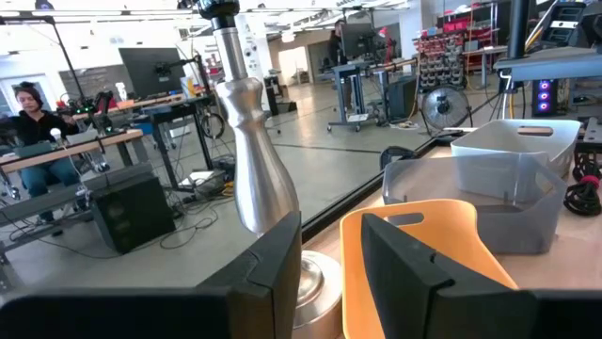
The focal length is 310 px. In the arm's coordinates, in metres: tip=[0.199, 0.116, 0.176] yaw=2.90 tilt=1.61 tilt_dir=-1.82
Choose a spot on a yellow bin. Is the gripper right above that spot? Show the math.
Yellow bin: at (446, 229)
Spot straight below the gripper: below the image
Gap right in the image: about 0.119 m
Gap up in the image: about 0.189 m
Image right, in the arm's axes = (cos(yaw), sin(yaw)) = (cos(2.90), sin(2.90)) = (-0.971, 0.239)
Image up, in the arm's axes = (-sin(yaw), cos(yaw)) = (-0.239, -0.971)
Move = gap right * image right + gap up * image up = 0.119 * (-0.971, 0.239) + 0.189 * (-0.239, -0.971) = (-0.161, -0.155) m
New position = tip + move = (0.199, 0.116) + (-0.161, -0.155) = (0.038, -0.039) m
Distance to move = sqrt((-0.161)^2 + (-0.155)^2) = 0.223 m
Lined up (within 0.02 m)? 0.223 >= 0.02, so no
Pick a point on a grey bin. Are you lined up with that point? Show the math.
Grey bin: at (513, 188)
Spot straight below the gripper: below the image
Gap right in the image: about 0.272 m
Gap up in the image: about 0.316 m
Image right, in the arm's axes = (cos(yaw), sin(yaw)) = (cos(2.90), sin(2.90)) = (-0.971, 0.239)
Image up, in the arm's axes = (-sin(yaw), cos(yaw)) = (-0.239, -0.971)
Move = gap right * image right + gap up * image up = 0.272 * (-0.971, 0.239) + 0.316 * (-0.239, -0.971) = (-0.340, -0.242) m
New position = tip + move = (0.199, 0.116) + (-0.340, -0.242) = (-0.141, -0.126) m
Distance to move = sqrt((-0.340)^2 + (-0.242)^2) = 0.417 m
Lined up (within 0.02 m)? 0.417 >= 0.02, so no
